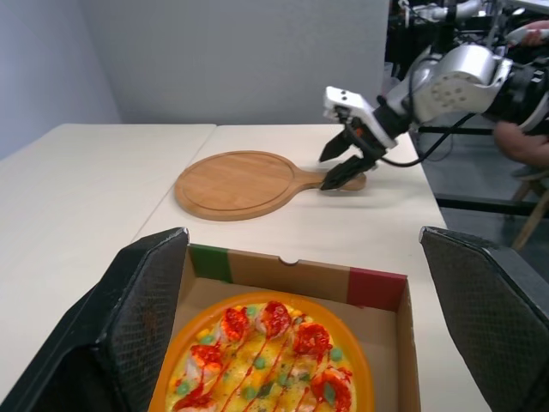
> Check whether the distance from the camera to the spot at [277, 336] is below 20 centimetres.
nope
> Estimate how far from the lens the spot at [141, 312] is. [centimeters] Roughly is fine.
7 centimetres
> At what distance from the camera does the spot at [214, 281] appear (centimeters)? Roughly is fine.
36 centimetres
